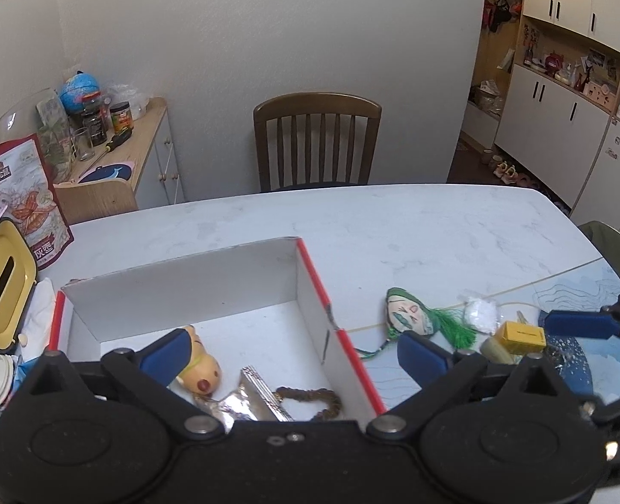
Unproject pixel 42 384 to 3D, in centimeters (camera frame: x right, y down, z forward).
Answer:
(-7.7, 3.8, 6.2)

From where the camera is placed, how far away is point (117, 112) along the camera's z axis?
71.7 cm

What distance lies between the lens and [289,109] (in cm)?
98.0

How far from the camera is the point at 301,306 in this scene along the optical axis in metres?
0.387

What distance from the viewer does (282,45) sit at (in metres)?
0.918

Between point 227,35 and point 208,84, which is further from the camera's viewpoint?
point 208,84

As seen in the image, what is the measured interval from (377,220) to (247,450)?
1.686 feet

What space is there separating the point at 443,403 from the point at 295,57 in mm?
1143

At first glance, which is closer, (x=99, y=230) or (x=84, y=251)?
(x=84, y=251)

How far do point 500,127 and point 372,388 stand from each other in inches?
111.68

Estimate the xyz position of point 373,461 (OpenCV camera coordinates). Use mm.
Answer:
(12, 39, 49)

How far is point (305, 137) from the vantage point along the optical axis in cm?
110.6

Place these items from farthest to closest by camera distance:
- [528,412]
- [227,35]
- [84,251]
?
[227,35] > [84,251] > [528,412]

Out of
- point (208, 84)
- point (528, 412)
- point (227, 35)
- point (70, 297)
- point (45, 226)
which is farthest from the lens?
point (208, 84)

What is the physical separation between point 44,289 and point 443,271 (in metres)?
0.635

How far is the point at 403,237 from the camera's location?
0.513 meters

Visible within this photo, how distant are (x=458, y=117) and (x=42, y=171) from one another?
152.2 cm

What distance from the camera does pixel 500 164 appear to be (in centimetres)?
223.7

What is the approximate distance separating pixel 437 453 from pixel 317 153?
3.868ft

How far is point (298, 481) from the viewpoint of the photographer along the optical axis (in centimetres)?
4.4

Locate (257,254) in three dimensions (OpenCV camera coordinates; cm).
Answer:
(-5.5, 0.2, 33.5)

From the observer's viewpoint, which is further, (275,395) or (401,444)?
(275,395)

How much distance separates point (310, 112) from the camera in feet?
3.322
